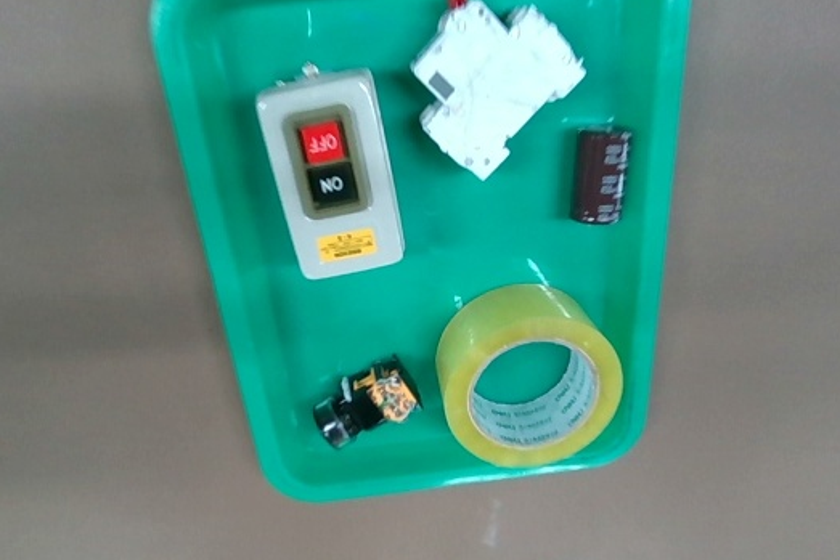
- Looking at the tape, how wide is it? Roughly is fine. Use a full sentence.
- The tape is approximately 10cm in width.
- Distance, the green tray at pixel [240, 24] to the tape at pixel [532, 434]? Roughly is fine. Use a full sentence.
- Taking depth into account, the green tray at pixel [240, 24] and the tape at pixel [532, 434] are 30cm apart.
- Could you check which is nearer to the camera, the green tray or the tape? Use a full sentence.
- Weighing the green tray against the tape for camera distance, the nearer is the green tray.
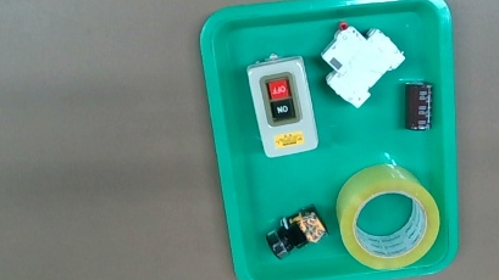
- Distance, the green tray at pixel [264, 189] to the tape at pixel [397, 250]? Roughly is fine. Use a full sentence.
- Taking depth into account, the green tray at pixel [264, 189] and the tape at pixel [397, 250] are 17cm apart.
